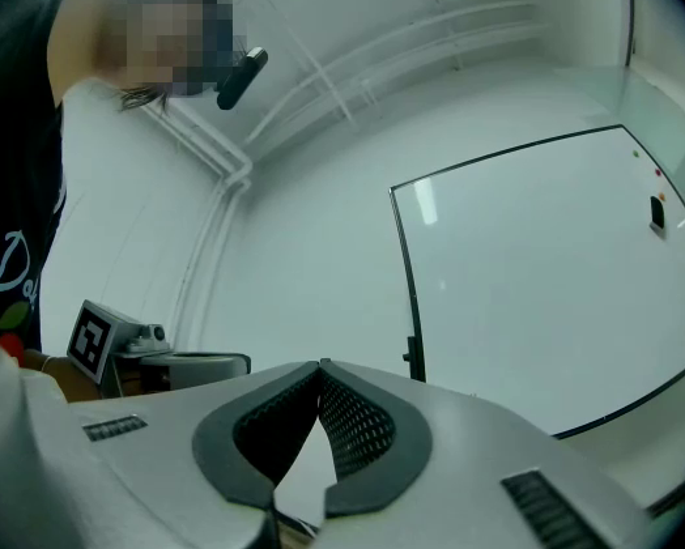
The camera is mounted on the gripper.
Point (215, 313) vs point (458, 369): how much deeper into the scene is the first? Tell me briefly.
Approximately 97 centimeters.
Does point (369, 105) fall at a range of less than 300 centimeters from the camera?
Yes
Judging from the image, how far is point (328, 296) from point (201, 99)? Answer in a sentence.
The distance is about 236 centimeters.
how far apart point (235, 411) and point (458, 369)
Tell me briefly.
Somewhere around 49 centimeters.
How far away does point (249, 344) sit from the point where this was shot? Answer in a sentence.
It's about 122 centimeters away.
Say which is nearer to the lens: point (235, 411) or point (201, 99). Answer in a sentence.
It looks like point (235, 411) is nearer.
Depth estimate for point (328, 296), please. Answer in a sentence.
It's roughly 107 centimeters from the lens.
